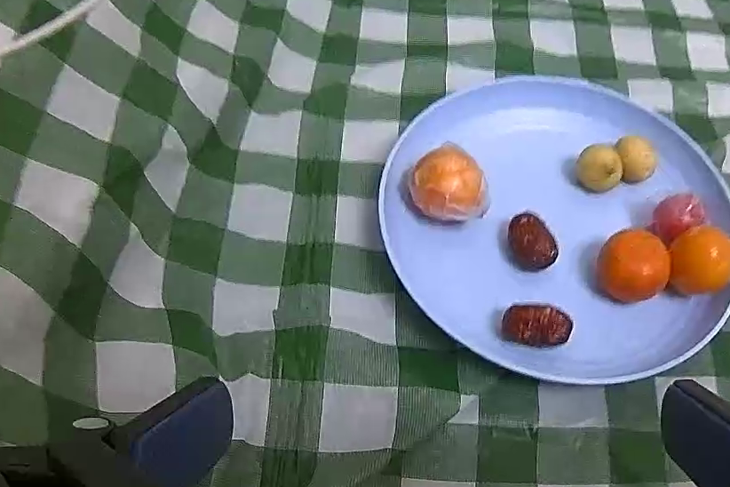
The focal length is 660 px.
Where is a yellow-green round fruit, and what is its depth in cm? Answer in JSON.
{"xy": [596, 171], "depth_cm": 36.1}
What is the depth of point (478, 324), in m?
0.31
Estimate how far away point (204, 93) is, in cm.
33.0
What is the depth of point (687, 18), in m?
0.48
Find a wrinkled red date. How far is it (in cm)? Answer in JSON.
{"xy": [542, 327], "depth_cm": 30.0}
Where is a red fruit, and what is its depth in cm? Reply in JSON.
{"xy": [680, 211], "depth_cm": 34.1}
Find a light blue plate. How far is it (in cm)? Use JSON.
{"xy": [527, 130], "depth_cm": 38.9}
